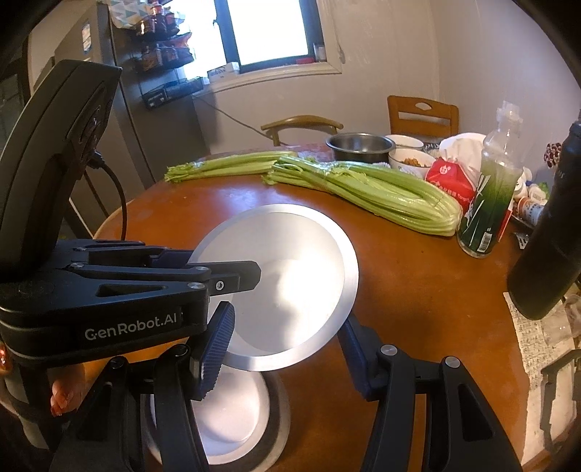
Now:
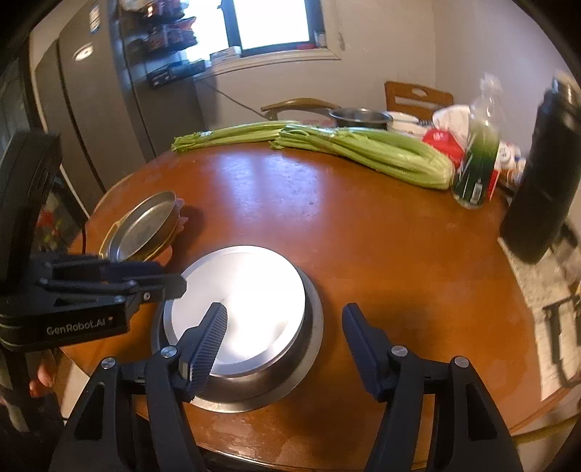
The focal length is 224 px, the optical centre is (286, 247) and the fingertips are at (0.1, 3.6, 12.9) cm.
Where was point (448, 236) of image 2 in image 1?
[449, 288]
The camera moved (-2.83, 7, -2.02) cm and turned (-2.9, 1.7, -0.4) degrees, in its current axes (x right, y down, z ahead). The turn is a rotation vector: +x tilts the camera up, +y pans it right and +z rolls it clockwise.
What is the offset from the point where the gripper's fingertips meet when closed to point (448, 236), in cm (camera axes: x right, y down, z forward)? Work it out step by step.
Match in image 1: (449, 288)
Lens distortion: too large to triangulate
Depth: about 25.3 cm
Right of the camera: about 22.5 cm
Down from the camera: about -1.5 cm
Offset = (right, down, depth) - fingertips = (22.5, -1.5, 25.3) - (0.1, 3.6, 12.9) = (22.4, -5.1, 12.4) cm
Would closing now pinch that exact spot? no
